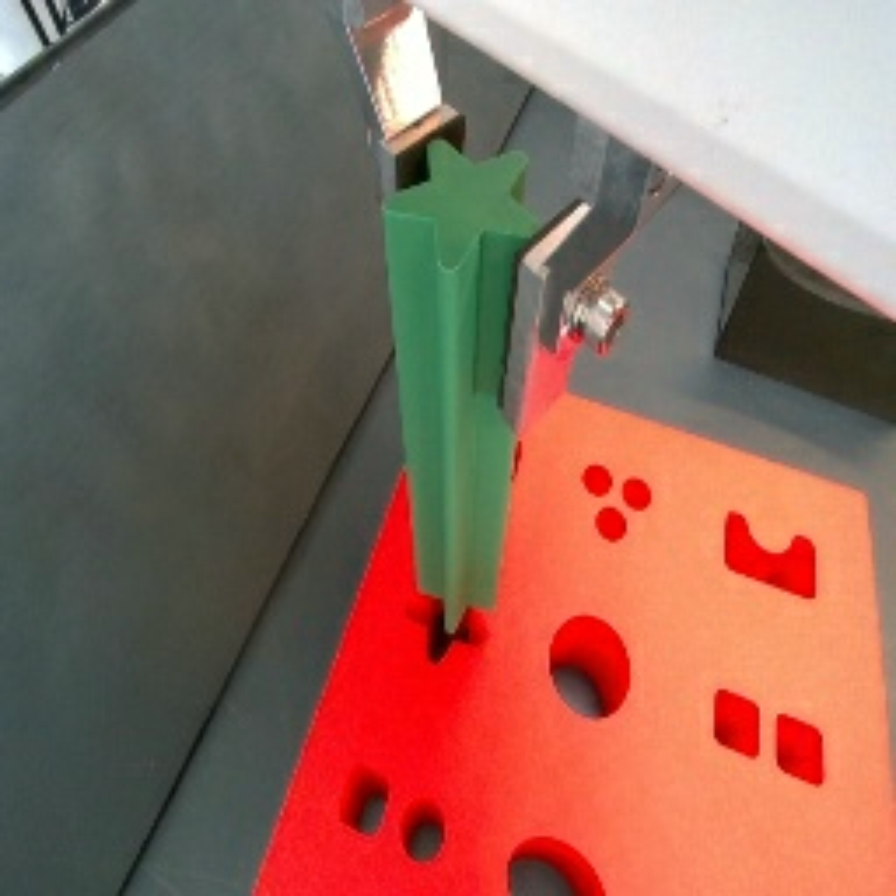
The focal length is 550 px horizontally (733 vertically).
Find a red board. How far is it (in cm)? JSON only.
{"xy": [715, 603], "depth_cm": 25.2}
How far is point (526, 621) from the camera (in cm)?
25.1
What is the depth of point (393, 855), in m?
0.211
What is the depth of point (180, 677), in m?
0.271
